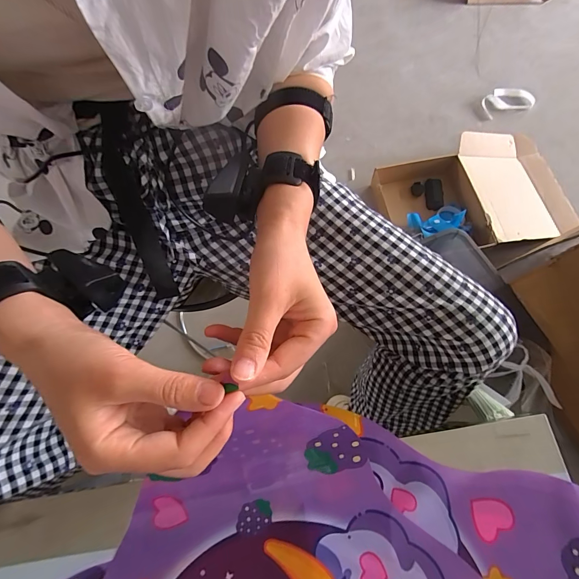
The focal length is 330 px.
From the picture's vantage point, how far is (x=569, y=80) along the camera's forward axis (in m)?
1.155

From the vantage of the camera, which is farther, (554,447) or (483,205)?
(483,205)

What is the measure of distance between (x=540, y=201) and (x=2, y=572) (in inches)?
53.72

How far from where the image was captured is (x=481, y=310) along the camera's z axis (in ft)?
1.203

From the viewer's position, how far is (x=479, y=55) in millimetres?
1272

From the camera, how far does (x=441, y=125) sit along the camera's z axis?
108.7cm

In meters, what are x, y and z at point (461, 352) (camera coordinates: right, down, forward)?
(0.204, 0.075, 0.376)

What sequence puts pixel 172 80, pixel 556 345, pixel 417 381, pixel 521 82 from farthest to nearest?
pixel 521 82, pixel 556 345, pixel 417 381, pixel 172 80

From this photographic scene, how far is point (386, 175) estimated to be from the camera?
1.047 metres

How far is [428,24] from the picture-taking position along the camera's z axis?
1.303 metres

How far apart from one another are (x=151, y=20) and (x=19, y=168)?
0.283 m

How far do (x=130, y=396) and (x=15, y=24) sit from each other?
237 mm

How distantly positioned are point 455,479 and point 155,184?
468 mm

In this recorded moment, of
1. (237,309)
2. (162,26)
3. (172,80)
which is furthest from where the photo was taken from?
(237,309)

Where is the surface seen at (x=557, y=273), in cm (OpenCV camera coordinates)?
(50.0, -2.9, 58.5)

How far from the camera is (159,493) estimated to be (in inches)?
14.18

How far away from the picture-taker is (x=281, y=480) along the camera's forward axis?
14.32 inches

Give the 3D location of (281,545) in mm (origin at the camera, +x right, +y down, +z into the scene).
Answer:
(-8, 281, 355)

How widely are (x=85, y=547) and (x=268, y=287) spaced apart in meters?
0.397

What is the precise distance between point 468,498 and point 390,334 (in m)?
0.205

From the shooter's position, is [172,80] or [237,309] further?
[237,309]

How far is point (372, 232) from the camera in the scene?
1.302 ft

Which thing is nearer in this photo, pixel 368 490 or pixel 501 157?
pixel 368 490
